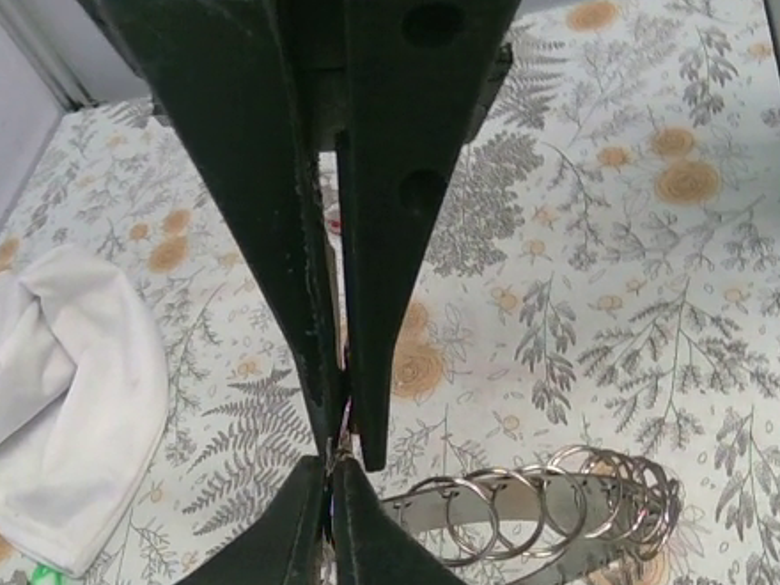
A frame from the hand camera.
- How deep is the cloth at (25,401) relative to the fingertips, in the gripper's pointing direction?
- 237 mm.
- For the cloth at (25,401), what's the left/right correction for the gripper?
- 232 mm left.
